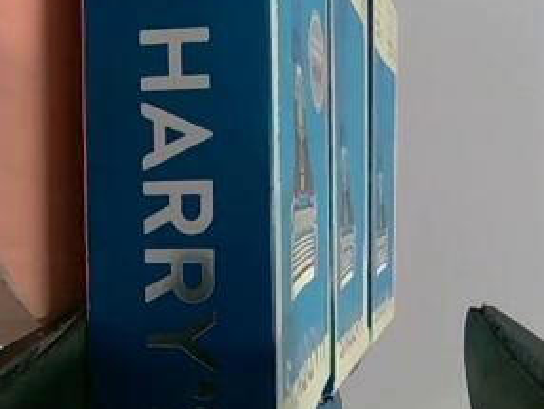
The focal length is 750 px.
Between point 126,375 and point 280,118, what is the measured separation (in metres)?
0.05

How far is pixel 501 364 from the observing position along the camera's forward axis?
120 mm

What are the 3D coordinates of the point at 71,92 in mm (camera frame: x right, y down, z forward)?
(-38, -22, 147)

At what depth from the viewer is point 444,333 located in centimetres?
84.9

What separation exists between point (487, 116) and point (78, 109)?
748mm

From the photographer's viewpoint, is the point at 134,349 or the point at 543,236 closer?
the point at 134,349

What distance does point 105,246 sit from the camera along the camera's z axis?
13.4cm

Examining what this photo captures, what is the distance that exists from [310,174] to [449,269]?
71.3cm

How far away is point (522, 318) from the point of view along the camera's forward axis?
834 mm

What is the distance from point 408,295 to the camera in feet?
2.81

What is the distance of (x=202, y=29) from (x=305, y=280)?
5.7cm

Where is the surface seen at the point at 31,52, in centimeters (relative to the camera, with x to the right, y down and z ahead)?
(-4.2, -2.7, 13.4)

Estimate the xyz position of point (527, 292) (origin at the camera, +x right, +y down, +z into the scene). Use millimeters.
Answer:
(291, 100, 832)

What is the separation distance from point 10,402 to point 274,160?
0.186 ft

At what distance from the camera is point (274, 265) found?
0.13 metres

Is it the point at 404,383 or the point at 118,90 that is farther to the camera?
the point at 404,383

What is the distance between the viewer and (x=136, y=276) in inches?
5.24

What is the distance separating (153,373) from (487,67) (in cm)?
77.6

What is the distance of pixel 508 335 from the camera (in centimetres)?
11.9

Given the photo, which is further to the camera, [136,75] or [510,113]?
[510,113]

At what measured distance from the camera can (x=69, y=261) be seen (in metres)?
0.15
